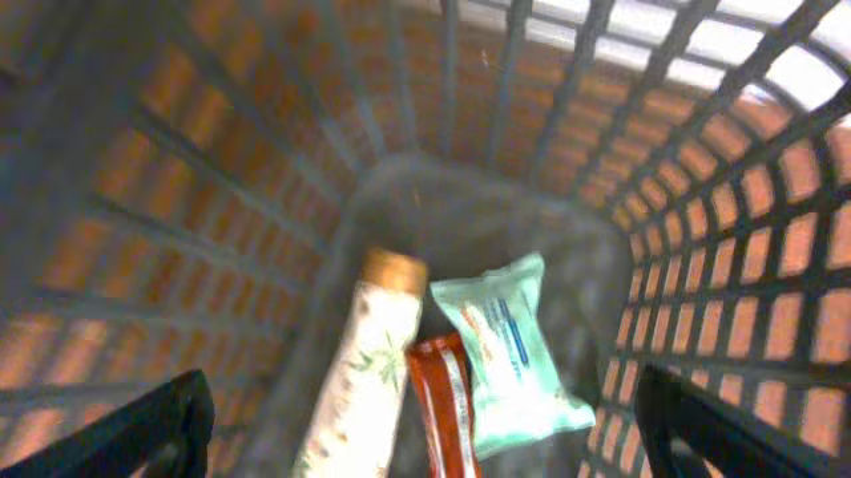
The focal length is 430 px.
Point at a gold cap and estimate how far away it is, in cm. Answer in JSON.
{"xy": [395, 271], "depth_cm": 31.1}
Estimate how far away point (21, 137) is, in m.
0.13
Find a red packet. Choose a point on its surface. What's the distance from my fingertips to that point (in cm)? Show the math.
Where the fingertips would meet: at (422, 394), depth ≈ 9.5 cm
Red packet: at (446, 397), depth ≈ 30.0 cm
Forward = object depth - fingertip depth = 30.0 - 9.5 = 20.5 cm
Right of the fingertips ≈ 1.5 cm
Down from the fingertips ≈ 7.5 cm
Straight-line distance = √(forward² + right² + down²) = √(20.5² + 1.5² + 7.5²) = 21.9 cm
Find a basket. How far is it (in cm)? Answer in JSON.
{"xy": [200, 199], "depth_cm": 20.4}
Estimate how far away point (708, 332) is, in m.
0.22
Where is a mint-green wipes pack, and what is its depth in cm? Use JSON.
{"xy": [512, 352], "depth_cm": 29.6}
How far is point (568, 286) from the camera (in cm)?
34.0
